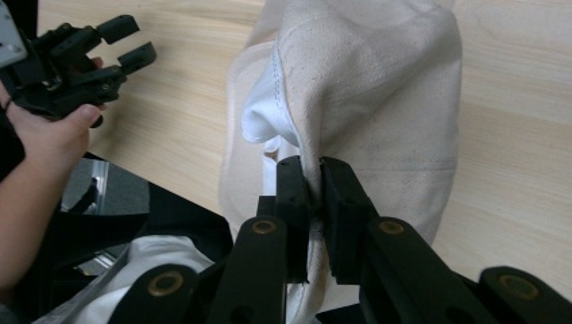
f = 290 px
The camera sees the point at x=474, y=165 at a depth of 9.5 in.
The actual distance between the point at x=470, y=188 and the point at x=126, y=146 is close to 16.3 in.
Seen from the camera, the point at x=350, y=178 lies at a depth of 3.6 in.
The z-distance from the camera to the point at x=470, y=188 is 9.6 in.
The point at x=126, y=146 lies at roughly 16.0 in from the camera.
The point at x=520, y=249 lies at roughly 9.3 in from the camera.
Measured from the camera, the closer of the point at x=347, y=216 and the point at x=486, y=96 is the point at x=347, y=216.
